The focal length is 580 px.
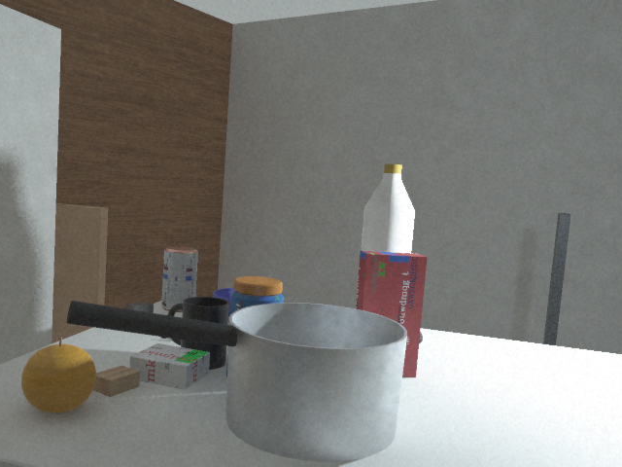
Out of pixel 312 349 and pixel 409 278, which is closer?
pixel 312 349

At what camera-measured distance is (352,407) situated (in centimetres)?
57.4

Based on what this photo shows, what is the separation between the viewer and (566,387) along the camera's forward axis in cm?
86.3

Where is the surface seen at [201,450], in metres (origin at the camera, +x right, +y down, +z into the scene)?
(-0.109, 0.216, 0.572)

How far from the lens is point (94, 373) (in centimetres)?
64.0

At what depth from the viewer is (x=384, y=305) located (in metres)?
0.83

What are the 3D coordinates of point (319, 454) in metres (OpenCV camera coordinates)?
(0.008, 0.218, 0.572)

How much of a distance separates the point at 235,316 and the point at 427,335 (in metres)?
0.53

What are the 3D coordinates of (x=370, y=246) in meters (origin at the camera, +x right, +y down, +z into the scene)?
(0.103, 0.023, 1.007)

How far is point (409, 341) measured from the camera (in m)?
0.84

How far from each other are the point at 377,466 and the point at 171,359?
12.12 inches

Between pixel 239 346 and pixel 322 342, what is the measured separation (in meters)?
0.18

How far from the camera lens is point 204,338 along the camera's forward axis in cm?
59.1

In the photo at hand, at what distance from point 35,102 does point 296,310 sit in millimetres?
843

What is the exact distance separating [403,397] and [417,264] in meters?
0.19

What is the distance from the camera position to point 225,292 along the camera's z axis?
45.70 inches

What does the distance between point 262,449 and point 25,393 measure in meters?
0.26

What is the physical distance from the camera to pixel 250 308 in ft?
2.33

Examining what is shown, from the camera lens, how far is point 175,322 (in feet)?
1.90
